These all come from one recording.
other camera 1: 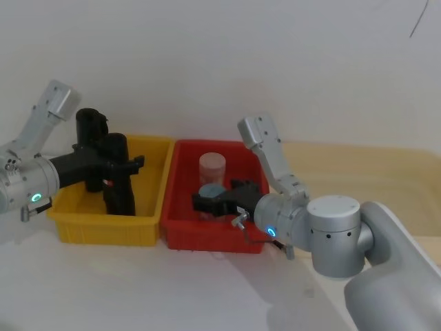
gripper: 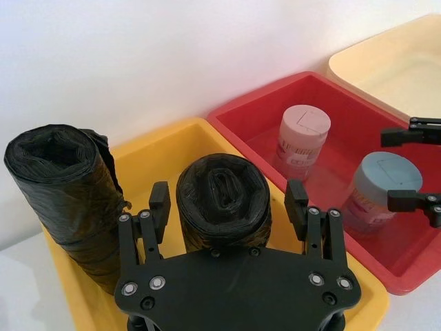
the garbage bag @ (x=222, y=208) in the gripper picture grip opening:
4.8 cm
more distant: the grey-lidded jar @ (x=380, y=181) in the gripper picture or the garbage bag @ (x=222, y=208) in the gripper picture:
the grey-lidded jar
